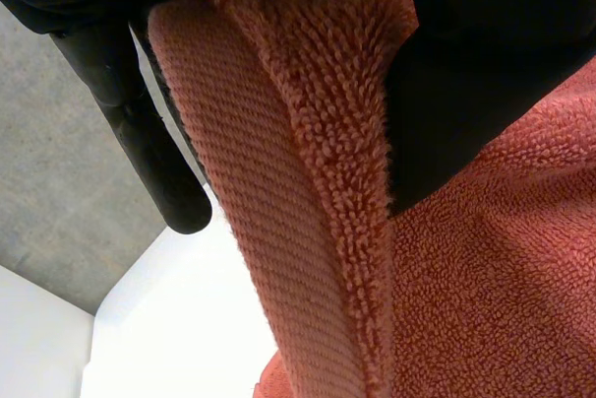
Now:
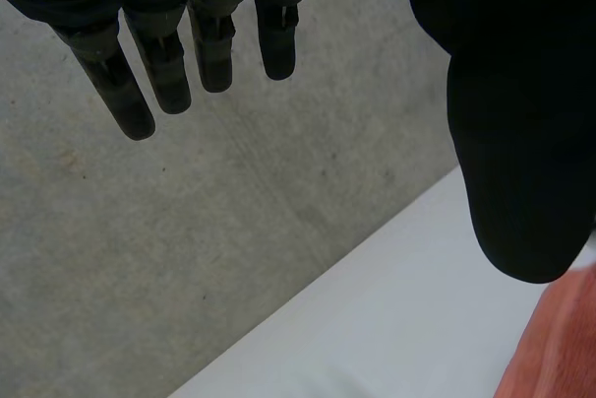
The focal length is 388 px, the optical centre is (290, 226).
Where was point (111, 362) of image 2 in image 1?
[105, 196]
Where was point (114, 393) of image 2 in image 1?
[118, 226]
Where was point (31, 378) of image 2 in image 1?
[30, 224]
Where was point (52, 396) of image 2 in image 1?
[57, 237]
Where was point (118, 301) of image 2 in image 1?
[93, 134]
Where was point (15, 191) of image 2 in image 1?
out of view
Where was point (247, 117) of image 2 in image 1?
out of view
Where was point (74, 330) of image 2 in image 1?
[56, 170]
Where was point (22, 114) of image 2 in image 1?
out of view
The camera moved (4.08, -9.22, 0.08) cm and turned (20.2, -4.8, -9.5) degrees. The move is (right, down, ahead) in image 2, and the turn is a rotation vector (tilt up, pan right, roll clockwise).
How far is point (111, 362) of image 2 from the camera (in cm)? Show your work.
Same point in image 1: (105, 196)
Lens distortion: small
Without the rotation = (105, 196) rotated by (-20.2, 4.8, 9.5) degrees = (136, 306)
Disparity in y = 306 − 362 = -56 px
Pixels from centre = 306 − 226 = 80 px
Depth = (focal length × move down − pixels from centre × move ahead) ÷ disparity = (388 × (-9.22) − 80 × 0.08) ÷ (-56) = (-3577.36 − 6.4) ÷ (-56) = -3583.76 ÷ (-56) = 64.0 cm
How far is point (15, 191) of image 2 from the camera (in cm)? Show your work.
Same point in image 1: out of view, so can't triangulate
Depth by eye ≈ 58.7 cm
